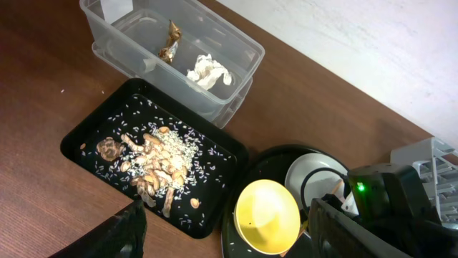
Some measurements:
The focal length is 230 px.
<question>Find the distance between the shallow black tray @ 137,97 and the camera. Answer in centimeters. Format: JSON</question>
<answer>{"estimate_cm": 45.9}</answer>
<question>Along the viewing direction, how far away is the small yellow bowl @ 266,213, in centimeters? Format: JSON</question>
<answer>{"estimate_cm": 43.4}</answer>
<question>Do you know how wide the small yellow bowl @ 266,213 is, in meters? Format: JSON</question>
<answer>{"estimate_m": 0.123}</answer>
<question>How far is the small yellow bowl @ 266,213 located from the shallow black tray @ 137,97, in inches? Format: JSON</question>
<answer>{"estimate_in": 13.2}</answer>
